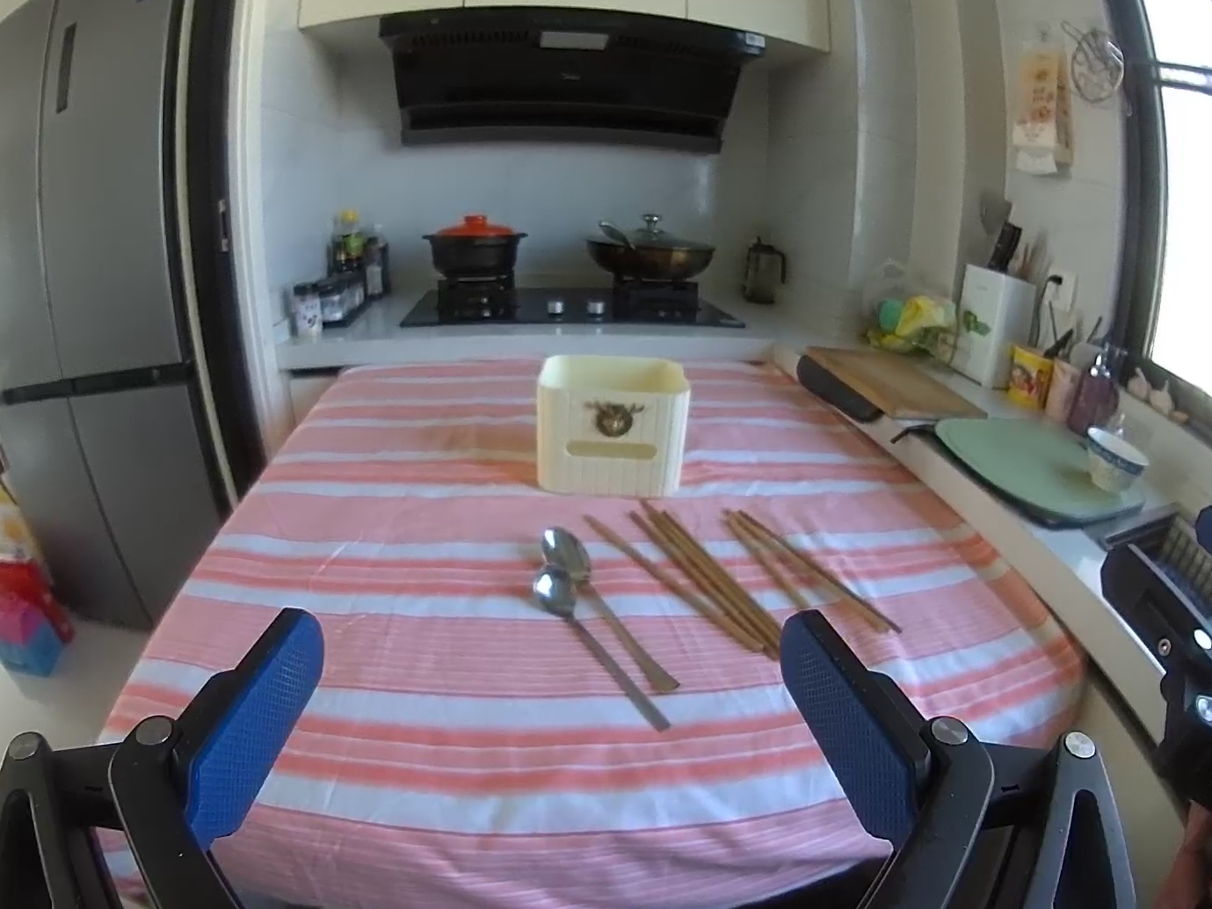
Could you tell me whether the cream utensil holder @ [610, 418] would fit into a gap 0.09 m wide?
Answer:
No.
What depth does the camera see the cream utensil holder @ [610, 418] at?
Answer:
The cream utensil holder @ [610, 418] sits about 561 mm away.
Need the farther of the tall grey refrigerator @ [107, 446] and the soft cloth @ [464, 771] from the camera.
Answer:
The tall grey refrigerator, I'd say.
